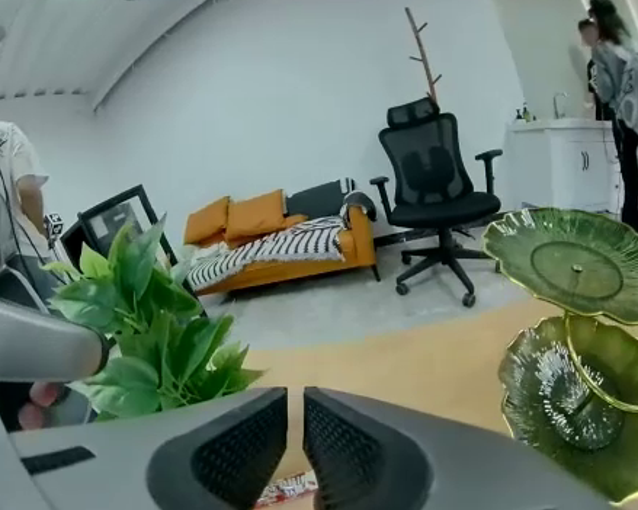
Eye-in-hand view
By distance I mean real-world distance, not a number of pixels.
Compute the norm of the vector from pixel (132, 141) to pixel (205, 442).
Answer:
Approximately 3.09 m.
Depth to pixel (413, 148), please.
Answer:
Approximately 1.37 m.
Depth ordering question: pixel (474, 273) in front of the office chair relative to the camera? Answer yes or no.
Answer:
Yes.
